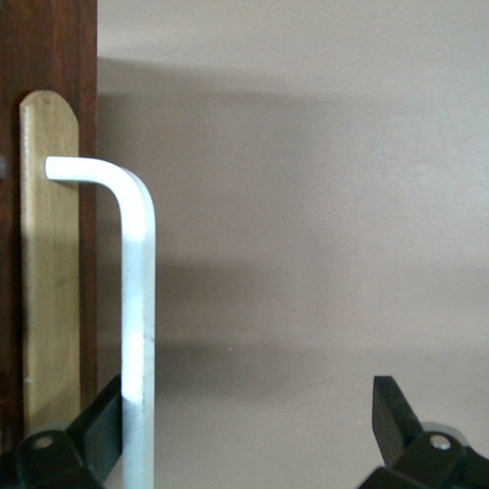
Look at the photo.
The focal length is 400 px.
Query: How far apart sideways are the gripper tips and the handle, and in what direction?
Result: 6.0 centimetres left
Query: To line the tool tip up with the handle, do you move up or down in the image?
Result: up
